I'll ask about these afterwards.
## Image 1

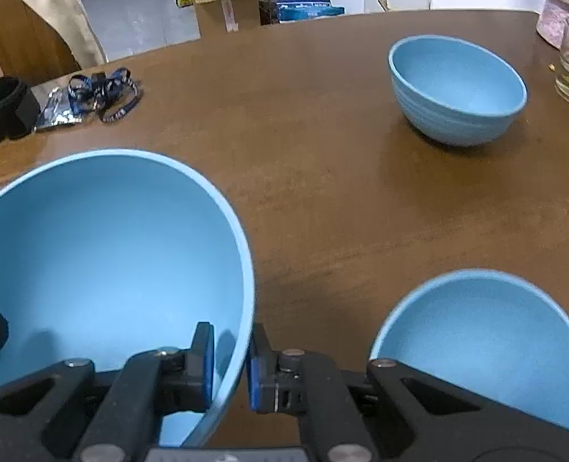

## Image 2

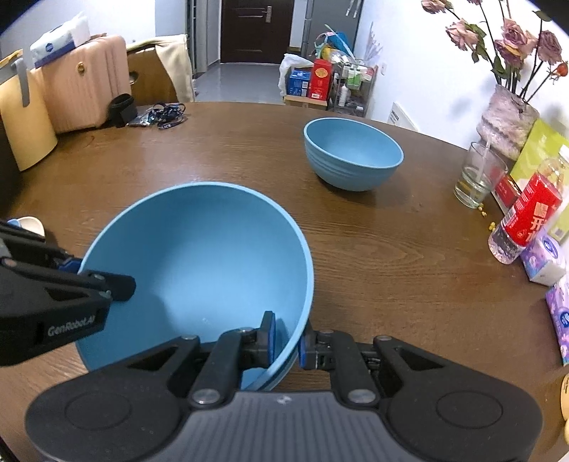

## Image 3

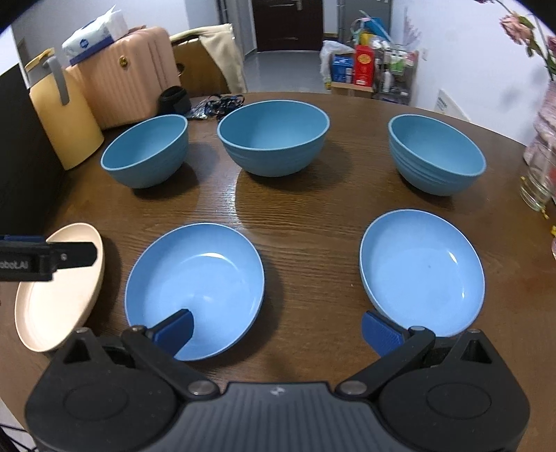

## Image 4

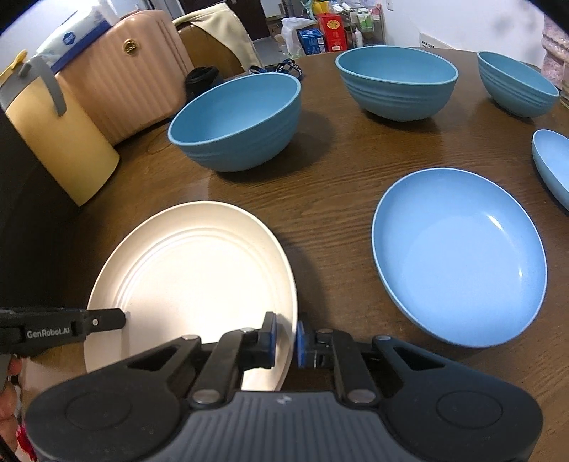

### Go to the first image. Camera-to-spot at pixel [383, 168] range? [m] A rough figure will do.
That's 0.41 m.

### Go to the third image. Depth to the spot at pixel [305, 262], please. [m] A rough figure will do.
It's about 0.28 m away.

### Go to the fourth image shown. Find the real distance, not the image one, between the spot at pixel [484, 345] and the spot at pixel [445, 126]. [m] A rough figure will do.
About 0.27 m, straight-line.

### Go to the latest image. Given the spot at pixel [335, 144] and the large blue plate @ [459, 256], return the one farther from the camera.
Probably the spot at pixel [335, 144].

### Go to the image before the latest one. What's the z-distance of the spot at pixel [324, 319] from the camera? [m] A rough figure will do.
About 0.24 m from the camera.

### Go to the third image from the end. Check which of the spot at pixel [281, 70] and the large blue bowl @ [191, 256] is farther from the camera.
It's the spot at pixel [281, 70].

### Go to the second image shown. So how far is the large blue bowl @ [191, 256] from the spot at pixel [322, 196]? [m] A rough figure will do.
It's about 0.24 m.

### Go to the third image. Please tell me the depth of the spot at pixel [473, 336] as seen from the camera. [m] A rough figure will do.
Looks like 0.07 m.

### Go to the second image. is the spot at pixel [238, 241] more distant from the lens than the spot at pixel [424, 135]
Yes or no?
No.

